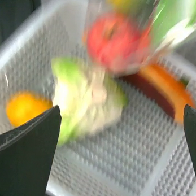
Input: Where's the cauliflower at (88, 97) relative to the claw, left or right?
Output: left
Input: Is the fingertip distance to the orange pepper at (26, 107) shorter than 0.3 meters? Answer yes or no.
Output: yes
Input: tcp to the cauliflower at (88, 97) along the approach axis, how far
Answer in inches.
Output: 4.7 inches
